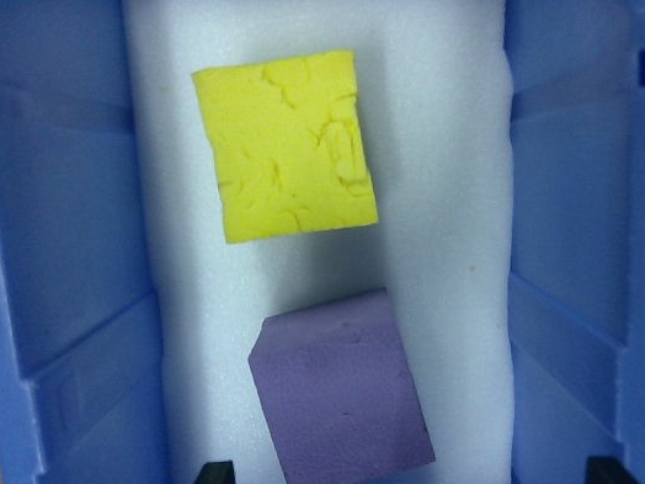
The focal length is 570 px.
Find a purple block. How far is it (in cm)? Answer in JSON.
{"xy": [335, 384], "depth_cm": 21.9}
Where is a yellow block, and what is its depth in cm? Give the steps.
Location: (280, 118)
Opposite edges: (272, 62), (298, 231)
Size in the image = sqrt((298 - 272)^2 + (231 - 62)^2) = 171 px
Actual size: about 5.9 cm
Depth = focal length * actual size / size in the image = 570 * 5.9 / 171 = 19.7 cm
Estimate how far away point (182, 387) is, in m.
0.27
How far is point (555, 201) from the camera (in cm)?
21.7
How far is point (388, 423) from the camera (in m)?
0.22
